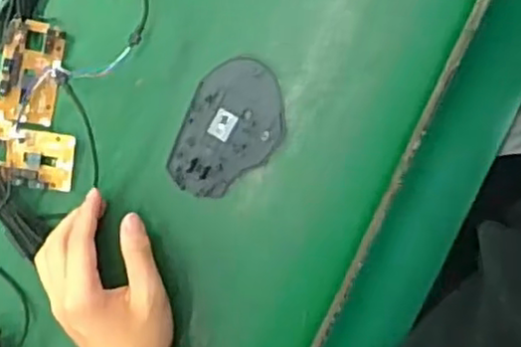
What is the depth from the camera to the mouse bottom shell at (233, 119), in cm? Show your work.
Edge pixels: (263, 63), (196, 196)
Real span across the line of sight ≈ 11.2 cm
Span in pixels = √((263 - 196)² + (196 - 63)²) = 149 px
Focal length ≈ 680 px
Distance from the camera = focal length × real span / span in pixels = 680 × 11.2 / 149 = 51.1 cm
